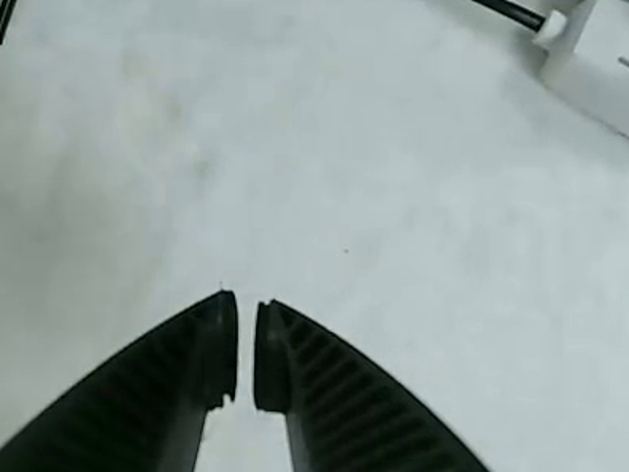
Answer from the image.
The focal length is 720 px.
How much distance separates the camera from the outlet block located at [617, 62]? 21.8 centimeters
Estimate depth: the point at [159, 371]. 11.2 centimeters
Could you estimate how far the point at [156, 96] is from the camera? 20.8 centimeters
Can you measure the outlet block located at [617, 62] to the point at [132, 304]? 15.6 centimeters
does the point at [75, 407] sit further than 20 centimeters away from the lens no
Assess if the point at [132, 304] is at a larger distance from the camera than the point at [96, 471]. yes
